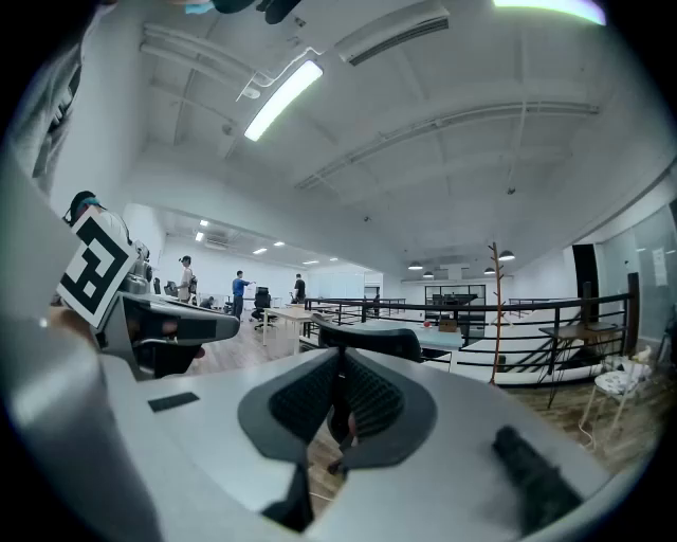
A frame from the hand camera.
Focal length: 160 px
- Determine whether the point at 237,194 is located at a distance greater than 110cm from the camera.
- Yes.
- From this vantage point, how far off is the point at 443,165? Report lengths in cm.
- Maybe 254cm.
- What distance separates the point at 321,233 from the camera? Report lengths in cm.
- Around 393cm.
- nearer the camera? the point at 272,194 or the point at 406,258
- The point at 272,194, it seems.
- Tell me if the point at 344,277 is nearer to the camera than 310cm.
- No.
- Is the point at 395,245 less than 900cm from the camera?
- Yes.
